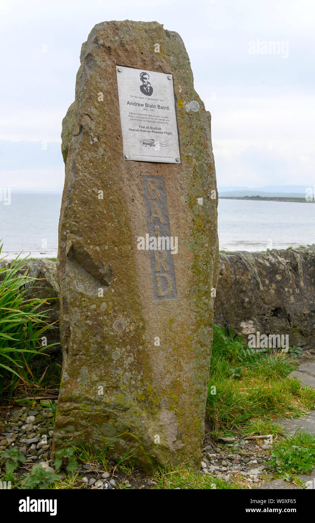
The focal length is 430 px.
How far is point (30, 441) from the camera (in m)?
3.068
